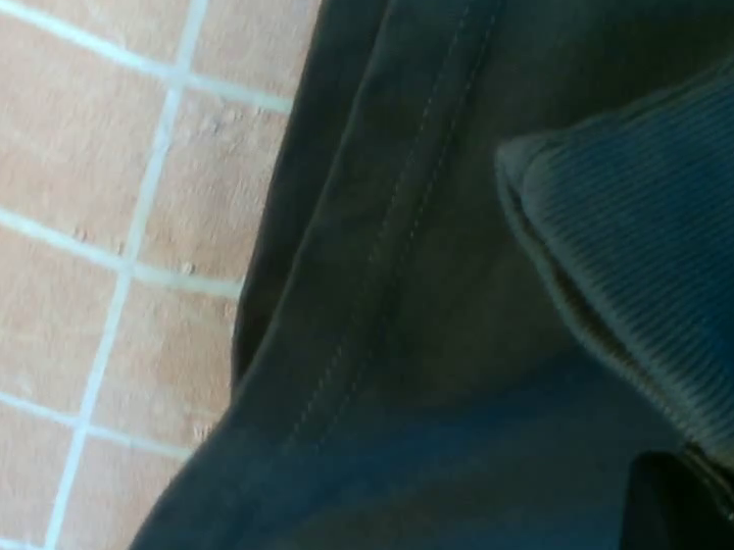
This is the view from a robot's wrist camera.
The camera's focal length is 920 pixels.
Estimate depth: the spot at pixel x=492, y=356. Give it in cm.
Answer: 18.1 centimetres
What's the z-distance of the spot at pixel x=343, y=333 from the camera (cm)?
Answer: 18.2 centimetres
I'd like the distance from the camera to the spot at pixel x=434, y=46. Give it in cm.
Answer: 17.2 centimetres
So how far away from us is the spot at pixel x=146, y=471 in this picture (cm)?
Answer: 21.1 centimetres
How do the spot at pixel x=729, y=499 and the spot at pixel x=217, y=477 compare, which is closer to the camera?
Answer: the spot at pixel x=729, y=499
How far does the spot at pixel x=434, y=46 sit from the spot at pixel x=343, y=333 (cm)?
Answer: 5.8 centimetres
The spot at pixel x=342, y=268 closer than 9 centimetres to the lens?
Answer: nope
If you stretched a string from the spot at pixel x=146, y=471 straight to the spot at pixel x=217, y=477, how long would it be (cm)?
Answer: 2.5 centimetres
